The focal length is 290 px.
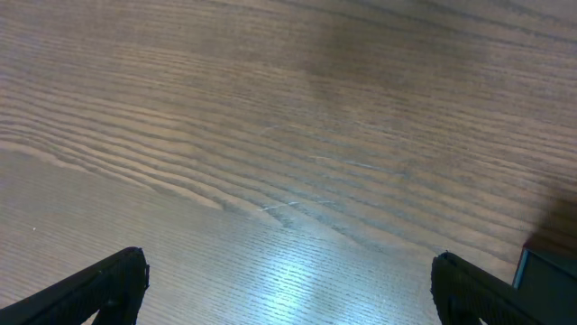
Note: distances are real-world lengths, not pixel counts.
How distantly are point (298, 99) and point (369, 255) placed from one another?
6.06 inches

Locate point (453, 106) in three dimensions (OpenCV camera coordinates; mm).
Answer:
(136, -48, 244)

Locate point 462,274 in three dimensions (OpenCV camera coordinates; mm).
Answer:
(47, 31, 79)

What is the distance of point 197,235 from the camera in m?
0.292

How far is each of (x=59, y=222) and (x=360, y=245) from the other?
1.077 feet

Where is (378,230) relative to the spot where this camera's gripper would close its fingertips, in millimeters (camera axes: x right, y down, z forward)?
(78, 26, 162)

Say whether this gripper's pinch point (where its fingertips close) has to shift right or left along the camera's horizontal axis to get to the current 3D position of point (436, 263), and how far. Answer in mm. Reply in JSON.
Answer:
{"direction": "right", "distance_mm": 48}

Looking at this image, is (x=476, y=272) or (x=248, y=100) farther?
(x=248, y=100)

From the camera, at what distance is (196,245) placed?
0.958 ft

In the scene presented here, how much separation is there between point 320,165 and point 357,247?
3.16 inches

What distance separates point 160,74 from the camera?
0.297 meters

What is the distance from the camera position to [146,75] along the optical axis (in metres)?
0.300

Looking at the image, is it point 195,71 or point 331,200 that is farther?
point 195,71

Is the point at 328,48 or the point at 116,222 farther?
the point at 116,222

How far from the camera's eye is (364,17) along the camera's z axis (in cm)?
25.7

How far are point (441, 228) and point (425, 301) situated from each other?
0.065 meters

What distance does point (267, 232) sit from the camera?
0.911 feet

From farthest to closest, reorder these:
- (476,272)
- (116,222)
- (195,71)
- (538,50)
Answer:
(116,222) > (195,71) > (538,50) > (476,272)

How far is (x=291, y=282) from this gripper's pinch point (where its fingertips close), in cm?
19.5

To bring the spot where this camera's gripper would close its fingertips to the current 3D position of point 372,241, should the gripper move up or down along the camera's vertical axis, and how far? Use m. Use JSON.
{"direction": "down", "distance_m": 0.036}

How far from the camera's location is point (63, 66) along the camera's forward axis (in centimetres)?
32.1

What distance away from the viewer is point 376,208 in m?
0.258

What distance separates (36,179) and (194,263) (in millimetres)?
213

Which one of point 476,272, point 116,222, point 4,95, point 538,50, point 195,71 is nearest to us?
point 476,272

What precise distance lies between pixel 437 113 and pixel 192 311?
0.299 m

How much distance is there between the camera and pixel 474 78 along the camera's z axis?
0.241 meters

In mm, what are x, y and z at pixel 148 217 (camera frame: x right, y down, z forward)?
(-147, 56, 302)
